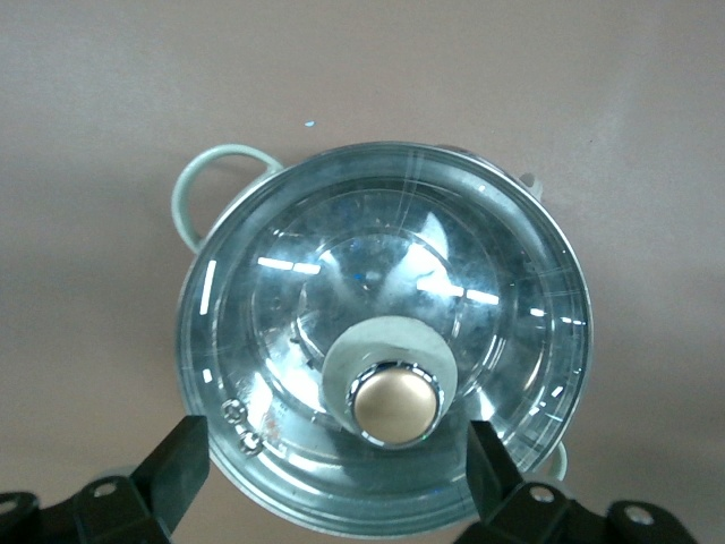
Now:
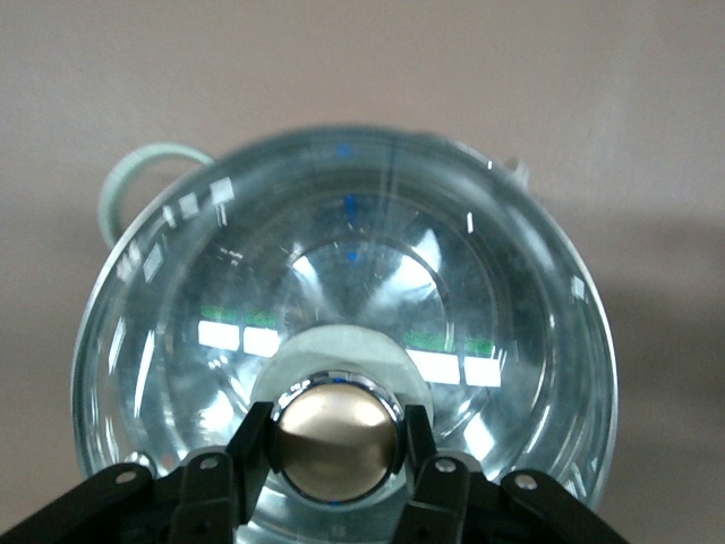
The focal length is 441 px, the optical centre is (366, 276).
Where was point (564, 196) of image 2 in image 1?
[563, 196]
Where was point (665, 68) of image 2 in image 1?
[664, 87]
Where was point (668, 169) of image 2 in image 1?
[657, 179]
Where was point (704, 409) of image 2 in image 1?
[664, 392]
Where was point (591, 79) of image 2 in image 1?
[598, 92]
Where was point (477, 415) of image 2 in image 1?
[477, 382]
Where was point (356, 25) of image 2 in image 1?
[389, 23]
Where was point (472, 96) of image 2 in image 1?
[490, 99]
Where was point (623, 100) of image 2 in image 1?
[624, 113]
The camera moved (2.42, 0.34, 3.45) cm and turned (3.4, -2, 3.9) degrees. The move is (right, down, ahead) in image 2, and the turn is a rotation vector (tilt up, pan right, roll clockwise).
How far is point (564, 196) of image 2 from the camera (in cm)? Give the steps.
Match in image 1: (563, 196)
Lens distortion: small
Corrected for the turn = (563, 196) rotated by (-3.4, 2, -3.9) degrees = (575, 208)
Shift in y = 208 - 196 = 12 px
Pixels from centre = 208 - 276 = -68 px
Depth = (focal length × move down - pixels from centre × move ahead) / shift = (441 × 0.34 - (-68) × 3.45) / 12 = (149.94 - (-234.6)) / 12 = 384.54 / 12 = 32.0 cm
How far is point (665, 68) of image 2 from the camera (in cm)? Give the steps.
Match in image 1: (664, 87)
Lens distortion: small
Corrected for the turn = (664, 87) rotated by (-3.4, 2, -3.9) degrees = (666, 93)
Shift in y = 93 - 68 = 25 px
Pixels from centre = 93 - 276 = -183 px
Depth = (focal length × move down - pixels from centre × move ahead) / shift = (441 × 0.34 - (-183) × 3.45) / 25 = (149.94 - (-631.35)) / 25 = 781.29 / 25 = 31.3 cm
